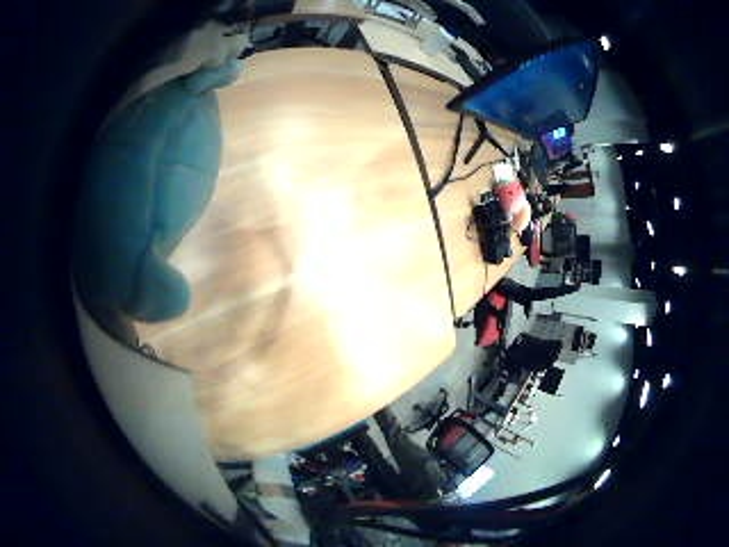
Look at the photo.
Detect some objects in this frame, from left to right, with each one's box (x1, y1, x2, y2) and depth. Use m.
- black electronic device: [472, 194, 513, 264]; 0.420 m
- red backpack: [474, 289, 508, 346]; 0.848 m

